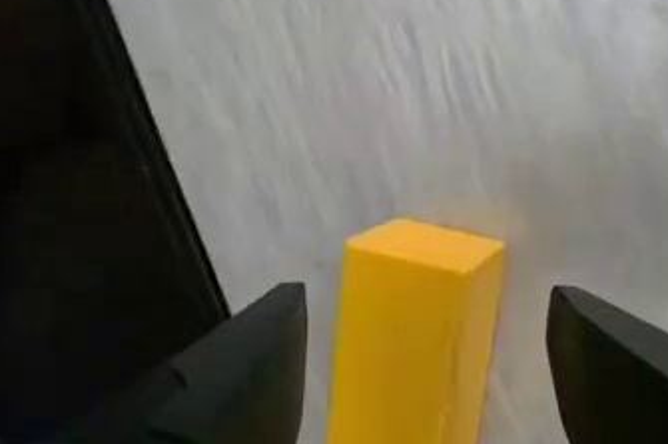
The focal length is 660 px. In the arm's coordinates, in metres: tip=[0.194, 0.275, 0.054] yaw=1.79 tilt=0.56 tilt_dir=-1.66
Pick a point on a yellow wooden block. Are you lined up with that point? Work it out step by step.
Yellow wooden block: at (415, 361)
Going straight down, the gripper lands at: (542, 240)
Error right in the image ≈ -0.016 m
Error up in the image ≈ -0.021 m
Image right, in the arm's axes = (cos(yaw), sin(yaw)) = (cos(1.79), sin(1.79)) = (-0.217, 0.976)
Image up, in the arm's axes = (-sin(yaw), cos(yaw)) = (-0.976, -0.217)
Move = error right × image right + error up × image up = -0.016 × (-0.217, 0.976) + (-0.021) × (-0.976, -0.217) = (0.024, -0.011) m
New position = tip + move = (0.194, 0.275) + (0.024, -0.011) = (0.218, 0.264) m
Distance to move = √(0.024² + (-0.011)²) = 0.026 m
Lined up (within 0.02 m)? 0.026 ≥ 0.02, so no
